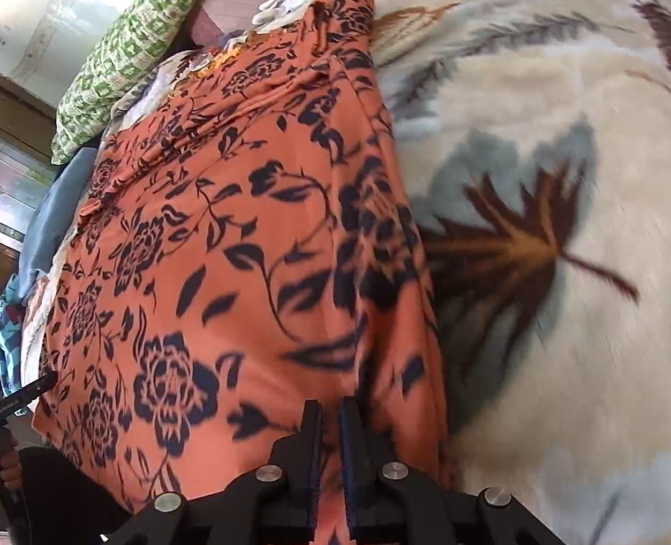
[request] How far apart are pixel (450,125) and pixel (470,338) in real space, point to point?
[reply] 4.5 inches.
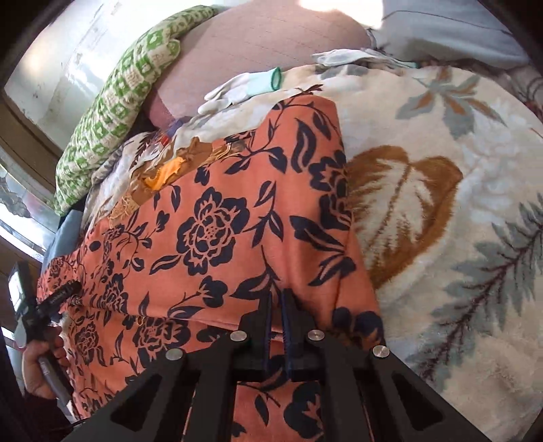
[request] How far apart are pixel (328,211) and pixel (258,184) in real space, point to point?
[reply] 2.6 inches.
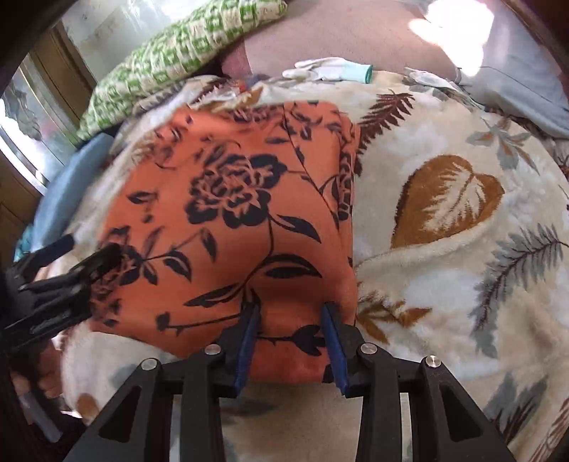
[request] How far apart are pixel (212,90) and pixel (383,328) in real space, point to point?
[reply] 20.9 inches.
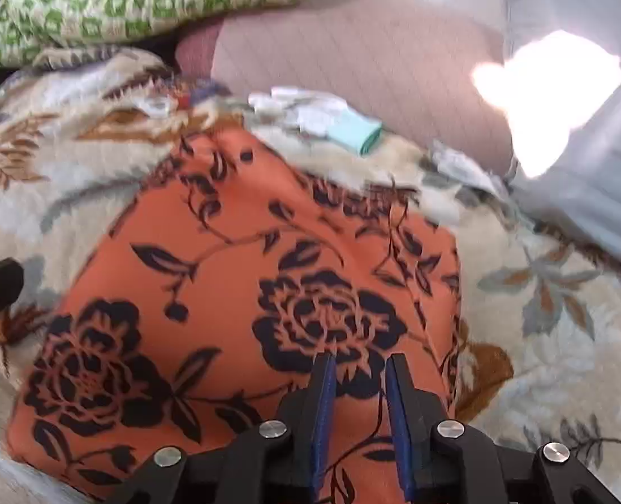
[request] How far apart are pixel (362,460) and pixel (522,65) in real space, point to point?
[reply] 18.1 inches.
